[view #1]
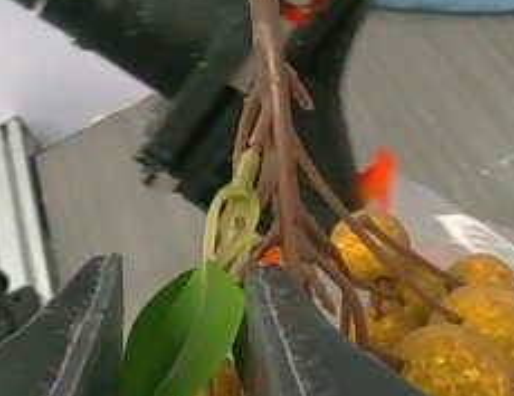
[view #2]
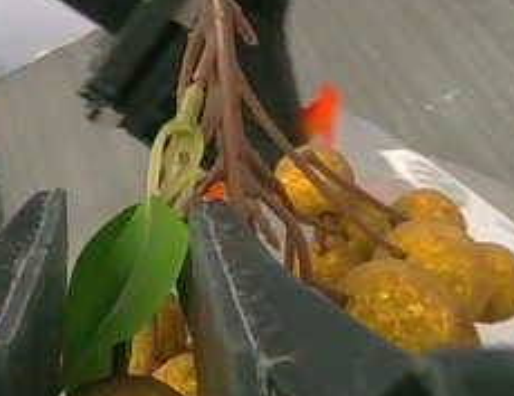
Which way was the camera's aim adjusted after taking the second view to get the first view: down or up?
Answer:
Up
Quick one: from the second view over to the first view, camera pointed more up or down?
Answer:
Up
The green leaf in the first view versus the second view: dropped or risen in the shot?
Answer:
Dropped
